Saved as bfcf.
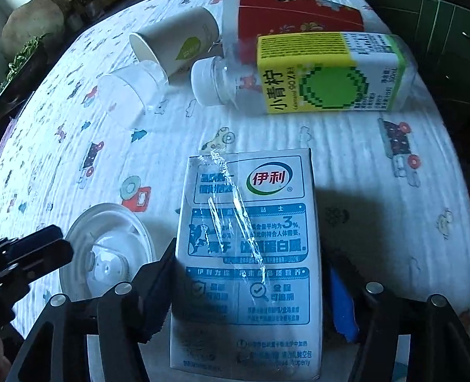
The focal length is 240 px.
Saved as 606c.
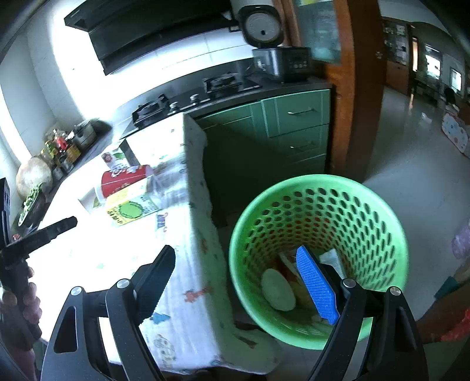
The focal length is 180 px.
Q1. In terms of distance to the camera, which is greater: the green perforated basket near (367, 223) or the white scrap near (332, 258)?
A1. the white scrap

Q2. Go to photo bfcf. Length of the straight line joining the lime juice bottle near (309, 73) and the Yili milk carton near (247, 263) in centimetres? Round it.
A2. 12 cm

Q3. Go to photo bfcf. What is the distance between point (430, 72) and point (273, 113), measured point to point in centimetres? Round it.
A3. 84 cm

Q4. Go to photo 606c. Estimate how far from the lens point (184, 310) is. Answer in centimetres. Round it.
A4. 18 cm

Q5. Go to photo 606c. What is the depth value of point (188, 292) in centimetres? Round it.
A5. 20 cm

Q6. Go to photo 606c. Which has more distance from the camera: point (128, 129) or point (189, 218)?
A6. point (128, 129)

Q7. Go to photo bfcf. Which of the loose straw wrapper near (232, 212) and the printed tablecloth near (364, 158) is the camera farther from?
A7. the printed tablecloth

